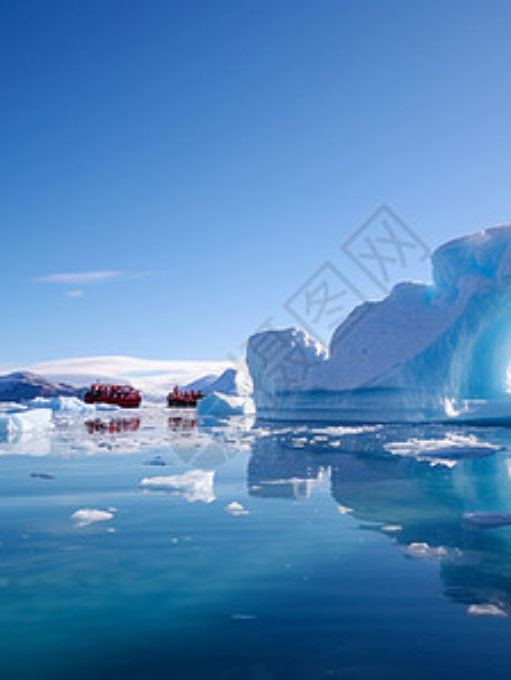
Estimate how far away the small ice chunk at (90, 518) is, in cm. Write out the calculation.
Edges: (72, 519), (113, 512)
True size ≈ 32.4 cm
Size in pixels = sqrt((113 - 72)^2 + (519 - 512)^2) = 42 px
Focal length ≈ 560 px
Distance from the camera = focal length * true size / size in pixels = 560 * 32.4 / 42 = 432.0 cm
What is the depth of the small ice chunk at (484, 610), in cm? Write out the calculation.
Edges: (467, 610), (505, 612)
True size ≈ 16.9 cm
Size in pixels = sqrt((505 - 467)^2 + (612 - 610)^2) = 38 px
Distance from the camera = focal length * true size / size in pixels = 560 * 16.9 / 38 = 249.1 cm
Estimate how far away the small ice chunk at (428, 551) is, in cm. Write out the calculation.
Edges: (402, 550), (448, 551)
True size ≈ 27.5 cm
Size in pixels = sqrt((448 - 402)^2 + (551 - 550)^2) = 46 px
Distance from the camera = focal length * true size / size in pixels = 560 * 27.5 / 46 = 334.8 cm
